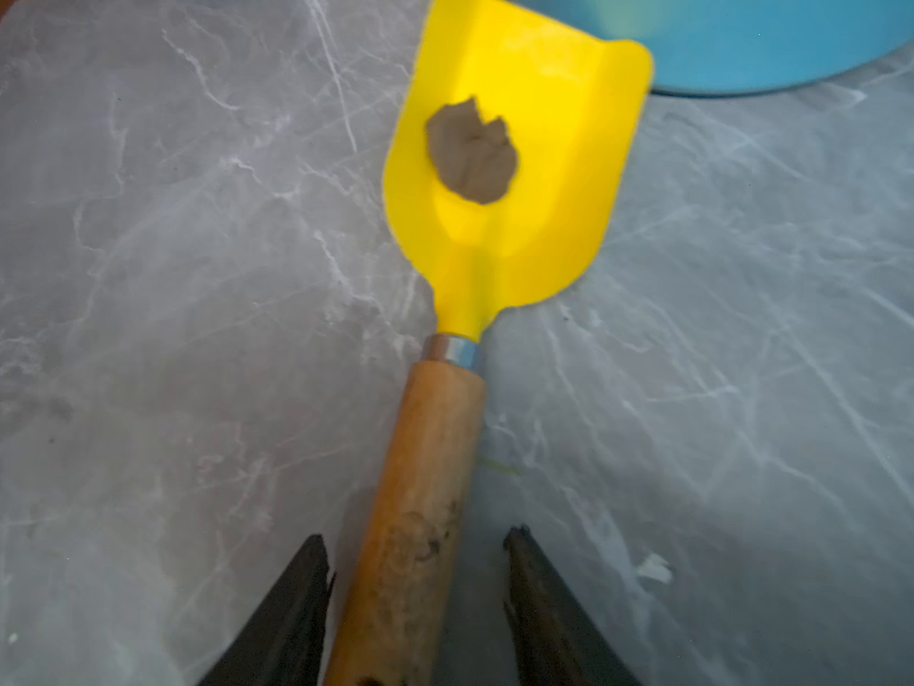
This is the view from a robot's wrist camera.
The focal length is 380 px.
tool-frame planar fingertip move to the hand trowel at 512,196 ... 3 cm right and 7 cm up
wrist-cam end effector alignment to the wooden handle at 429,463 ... 0 cm right and 2 cm up
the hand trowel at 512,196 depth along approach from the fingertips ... 6 cm
